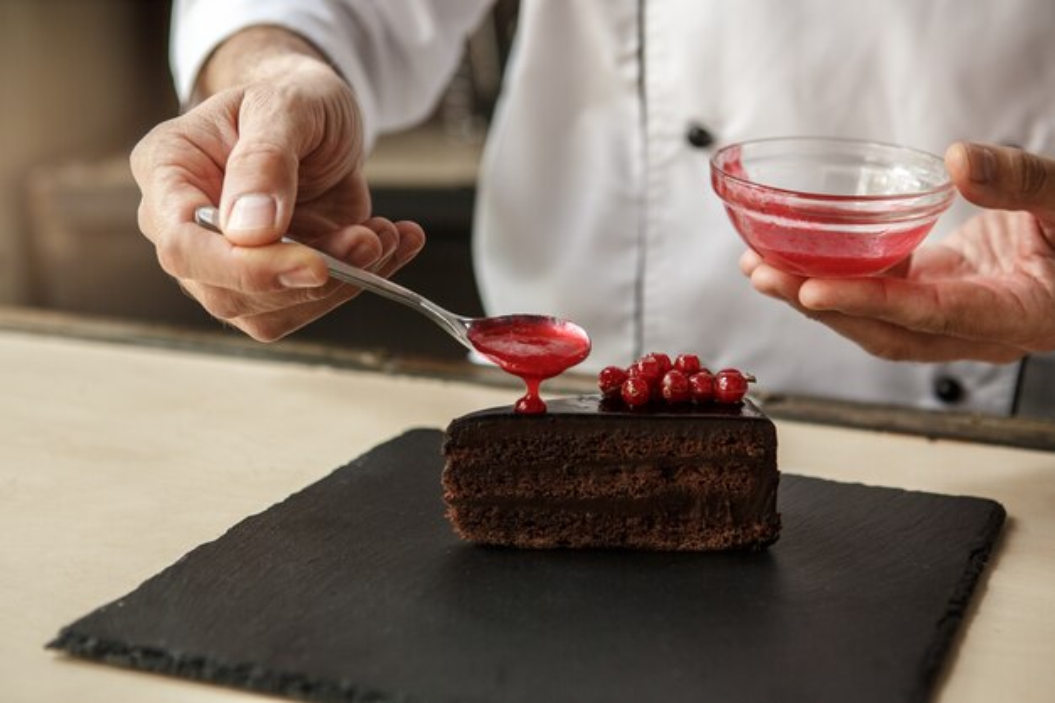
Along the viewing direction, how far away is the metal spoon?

Roughly 68.8 cm.

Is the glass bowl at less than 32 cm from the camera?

No.

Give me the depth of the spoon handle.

Roughly 66.4 cm.

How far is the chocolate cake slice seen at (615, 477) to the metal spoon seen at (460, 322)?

Roughly 7.6 cm.

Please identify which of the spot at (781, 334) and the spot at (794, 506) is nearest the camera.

The spot at (794, 506).

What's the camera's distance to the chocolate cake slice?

Roughly 66.6 cm.

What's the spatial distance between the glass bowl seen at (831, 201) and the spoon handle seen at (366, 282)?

Roughly 15.8 cm.

